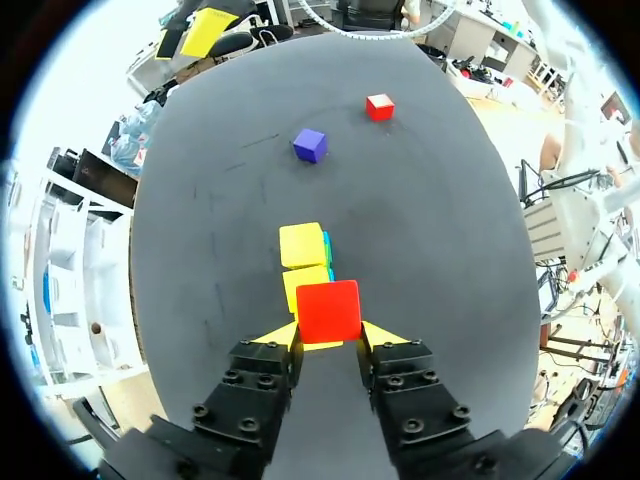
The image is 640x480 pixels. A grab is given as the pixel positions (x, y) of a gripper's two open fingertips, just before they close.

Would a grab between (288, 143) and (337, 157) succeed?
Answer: Yes

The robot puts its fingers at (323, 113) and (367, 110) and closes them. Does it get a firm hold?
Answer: No

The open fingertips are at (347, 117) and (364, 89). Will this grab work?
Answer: No

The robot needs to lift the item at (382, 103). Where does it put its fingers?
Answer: [[360, 113], [396, 111]]

